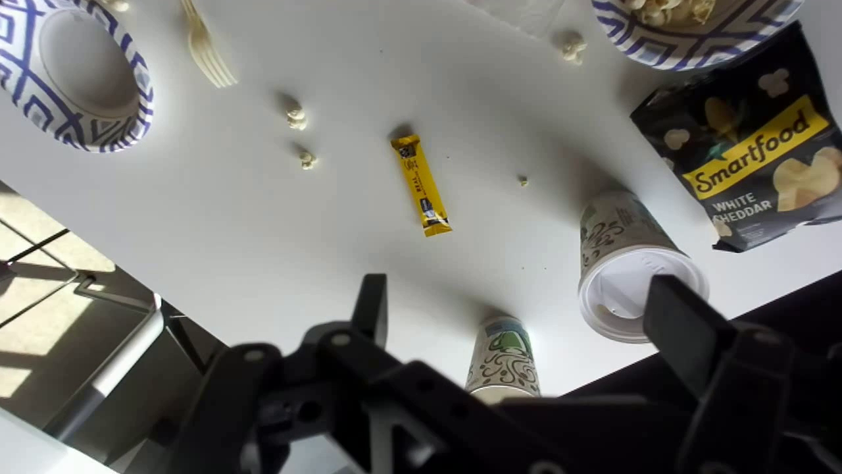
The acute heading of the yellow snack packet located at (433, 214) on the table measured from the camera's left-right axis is 71 deg.
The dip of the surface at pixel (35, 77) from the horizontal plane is 27 deg.
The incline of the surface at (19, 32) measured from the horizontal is 30 deg.
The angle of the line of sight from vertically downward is 34 deg.
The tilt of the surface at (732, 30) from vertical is 43 deg.
